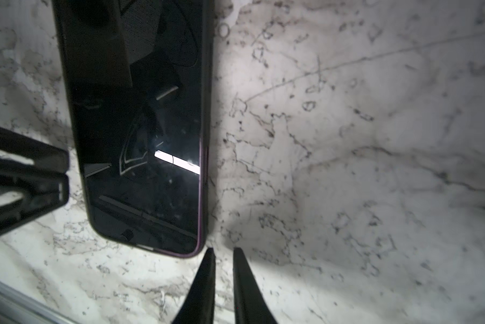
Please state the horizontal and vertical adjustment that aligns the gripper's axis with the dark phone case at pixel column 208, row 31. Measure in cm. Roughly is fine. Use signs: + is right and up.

[-1, 10]

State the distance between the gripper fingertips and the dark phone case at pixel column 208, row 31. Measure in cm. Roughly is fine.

10

